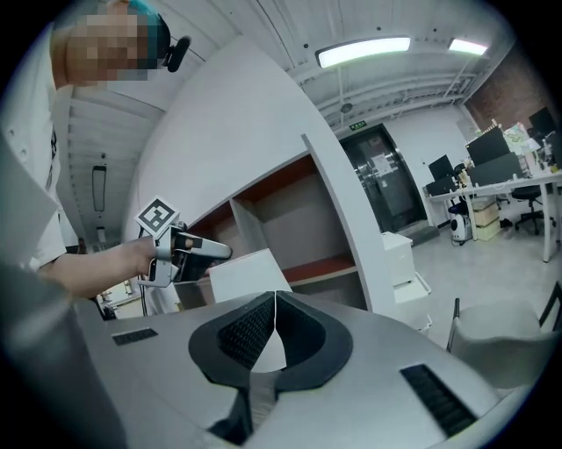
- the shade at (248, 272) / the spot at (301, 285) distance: 12 inches
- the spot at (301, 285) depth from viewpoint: 17 inches
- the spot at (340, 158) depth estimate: 14 inches
